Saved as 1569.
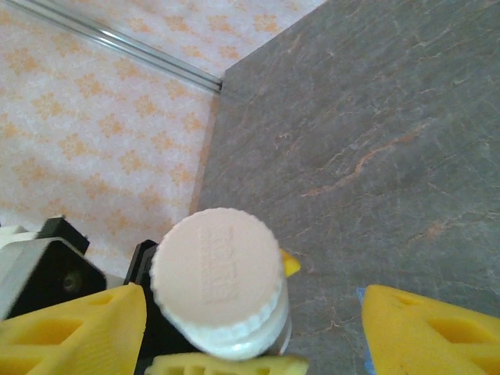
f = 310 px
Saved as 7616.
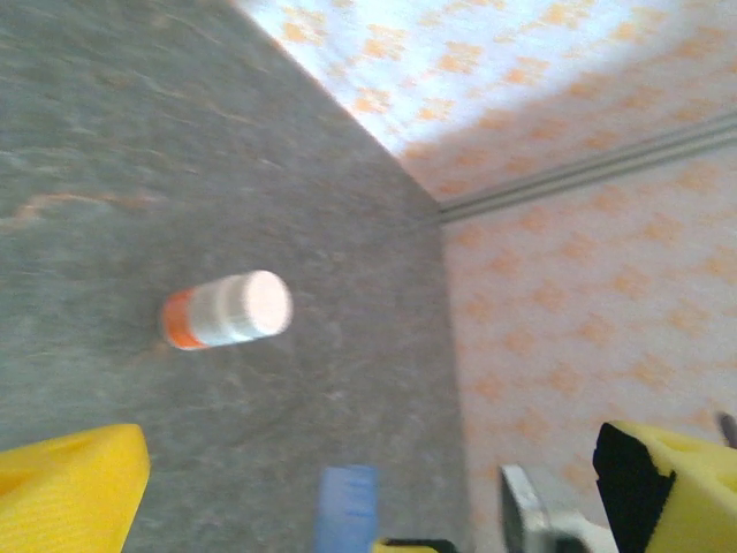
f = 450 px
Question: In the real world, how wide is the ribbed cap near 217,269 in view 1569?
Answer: 0.040 metres

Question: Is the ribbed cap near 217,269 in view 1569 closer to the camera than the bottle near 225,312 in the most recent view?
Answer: Yes

